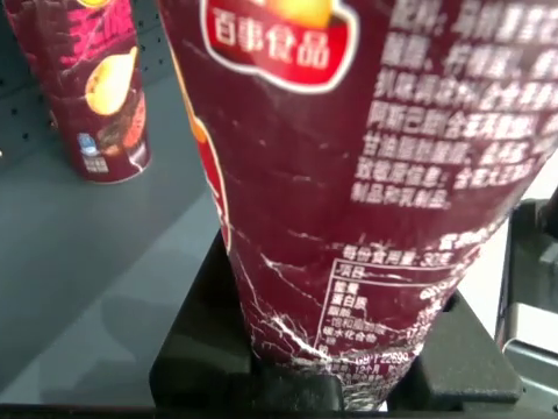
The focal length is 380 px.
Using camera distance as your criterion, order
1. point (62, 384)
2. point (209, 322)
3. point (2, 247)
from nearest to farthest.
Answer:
point (209, 322)
point (62, 384)
point (2, 247)

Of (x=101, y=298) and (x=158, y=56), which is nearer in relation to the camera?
(x=101, y=298)

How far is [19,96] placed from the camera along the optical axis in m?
0.30

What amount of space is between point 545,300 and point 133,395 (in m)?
0.41

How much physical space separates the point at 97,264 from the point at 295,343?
0.24m

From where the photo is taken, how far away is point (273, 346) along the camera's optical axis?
0.225ft

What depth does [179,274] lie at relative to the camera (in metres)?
0.27

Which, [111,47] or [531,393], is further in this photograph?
[531,393]

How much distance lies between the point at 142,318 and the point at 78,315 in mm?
40

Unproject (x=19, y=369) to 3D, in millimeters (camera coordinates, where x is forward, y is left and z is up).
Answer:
(214, 148, -91)

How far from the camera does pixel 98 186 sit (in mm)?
319

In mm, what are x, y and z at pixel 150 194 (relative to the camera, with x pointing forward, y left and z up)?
(323, 109, 12)

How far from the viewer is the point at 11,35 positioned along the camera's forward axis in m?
0.28

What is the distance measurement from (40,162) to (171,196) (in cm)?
11.7

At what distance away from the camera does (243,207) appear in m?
0.05

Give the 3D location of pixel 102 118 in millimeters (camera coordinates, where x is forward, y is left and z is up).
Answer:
(274, 127, 66)

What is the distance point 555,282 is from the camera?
0.41 meters

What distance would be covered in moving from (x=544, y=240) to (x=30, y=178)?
53.5cm

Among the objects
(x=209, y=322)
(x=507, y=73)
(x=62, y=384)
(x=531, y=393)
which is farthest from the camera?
(x=531, y=393)

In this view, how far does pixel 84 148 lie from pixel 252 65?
0.946ft

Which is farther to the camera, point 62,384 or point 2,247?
point 2,247

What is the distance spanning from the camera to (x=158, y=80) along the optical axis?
0.44 m

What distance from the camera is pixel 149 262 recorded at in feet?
0.91
